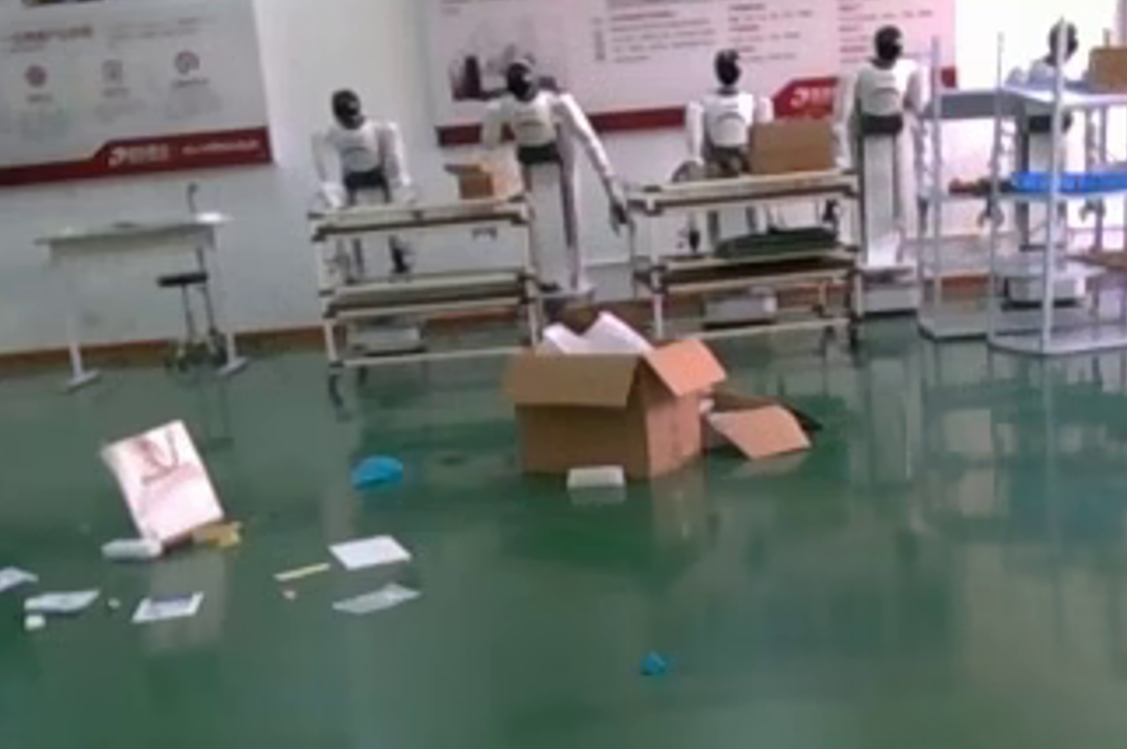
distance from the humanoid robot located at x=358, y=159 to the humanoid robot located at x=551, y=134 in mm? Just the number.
970
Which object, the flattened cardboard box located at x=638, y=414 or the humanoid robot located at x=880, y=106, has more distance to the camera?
humanoid robot
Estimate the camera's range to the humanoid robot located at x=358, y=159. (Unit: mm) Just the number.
6847
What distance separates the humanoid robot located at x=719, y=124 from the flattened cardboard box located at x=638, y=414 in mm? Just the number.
3196
